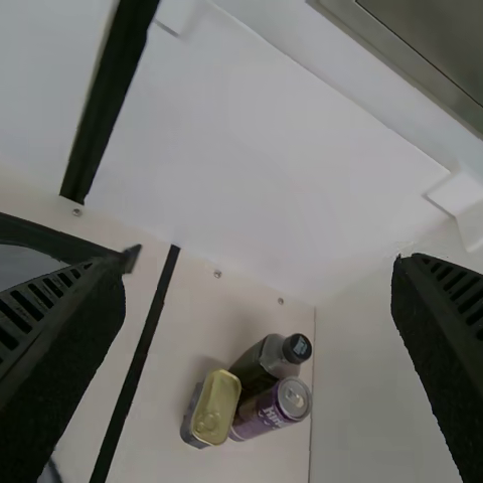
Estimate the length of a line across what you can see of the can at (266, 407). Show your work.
Actual size: about 4.8 cm
Opposite edges: (260, 394), (277, 428)
Size in the image = sqrt((277 - 260)^2 + (428 - 394)^2) = 38 px
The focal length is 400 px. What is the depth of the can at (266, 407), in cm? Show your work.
Distance = focal length * actual size / size in the image = 400 * 4.8 / 38 = 50.5 cm
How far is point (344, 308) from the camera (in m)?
0.753
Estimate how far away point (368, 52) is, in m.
0.587
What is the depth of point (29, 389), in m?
0.070
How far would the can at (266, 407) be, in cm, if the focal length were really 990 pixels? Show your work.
Distance = focal length * actual size / size in the image = 990 * 4.8 / 38 = 125.1 cm
